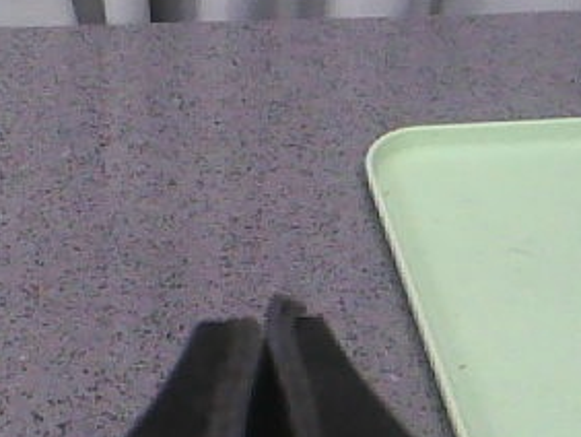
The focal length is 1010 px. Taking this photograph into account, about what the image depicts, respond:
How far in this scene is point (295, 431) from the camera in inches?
3.70

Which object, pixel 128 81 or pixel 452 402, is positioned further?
pixel 128 81

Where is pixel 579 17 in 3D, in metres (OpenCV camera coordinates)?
(0.184, -0.128, 0.644)

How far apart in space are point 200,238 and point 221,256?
16 millimetres

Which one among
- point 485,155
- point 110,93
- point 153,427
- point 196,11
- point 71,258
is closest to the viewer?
point 153,427

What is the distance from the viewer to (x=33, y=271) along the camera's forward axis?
438 millimetres

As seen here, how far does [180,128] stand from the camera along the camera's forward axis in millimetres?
525

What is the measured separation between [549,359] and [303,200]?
0.449 feet

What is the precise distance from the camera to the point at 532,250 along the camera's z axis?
0.457 m

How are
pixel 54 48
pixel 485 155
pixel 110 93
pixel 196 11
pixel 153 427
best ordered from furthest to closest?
pixel 196 11 > pixel 54 48 > pixel 110 93 > pixel 485 155 > pixel 153 427

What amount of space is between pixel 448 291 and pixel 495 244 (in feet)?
0.131

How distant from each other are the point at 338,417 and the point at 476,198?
15.73 inches

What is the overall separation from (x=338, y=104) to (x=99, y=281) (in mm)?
183

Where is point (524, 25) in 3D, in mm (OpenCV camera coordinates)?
(146, -121, 631)

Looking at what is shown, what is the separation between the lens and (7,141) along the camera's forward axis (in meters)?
0.510

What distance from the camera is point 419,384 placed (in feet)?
1.307

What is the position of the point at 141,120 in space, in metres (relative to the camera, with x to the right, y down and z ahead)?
(-0.079, -0.052, 0.530)

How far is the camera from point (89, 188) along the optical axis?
1.587 ft

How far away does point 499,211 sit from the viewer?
0.479 metres

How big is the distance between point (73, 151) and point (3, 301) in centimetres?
10.9

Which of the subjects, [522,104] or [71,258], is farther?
[522,104]

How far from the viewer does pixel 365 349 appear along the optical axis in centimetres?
41.2

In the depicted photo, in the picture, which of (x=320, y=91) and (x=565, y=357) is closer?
(x=565, y=357)
